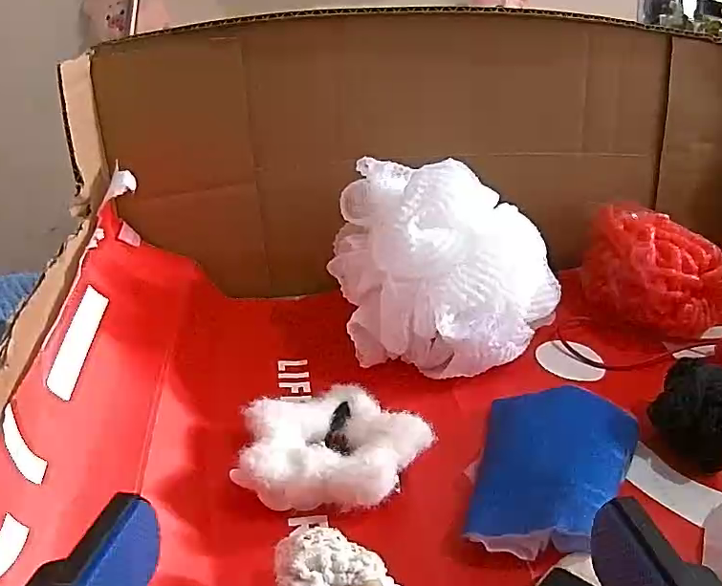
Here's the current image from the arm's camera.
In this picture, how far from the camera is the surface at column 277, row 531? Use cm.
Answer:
Close to 16.8 cm.
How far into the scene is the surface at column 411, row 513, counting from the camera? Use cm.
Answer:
Somewhere near 17.3 cm.
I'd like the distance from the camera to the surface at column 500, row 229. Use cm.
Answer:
It's roughly 22.2 cm from the lens.
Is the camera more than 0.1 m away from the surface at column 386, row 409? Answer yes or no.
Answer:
Yes.
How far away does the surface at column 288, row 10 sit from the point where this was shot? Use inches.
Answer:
Roughly 42.6 in from the viewpoint.
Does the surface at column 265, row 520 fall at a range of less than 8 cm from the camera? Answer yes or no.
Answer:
No.
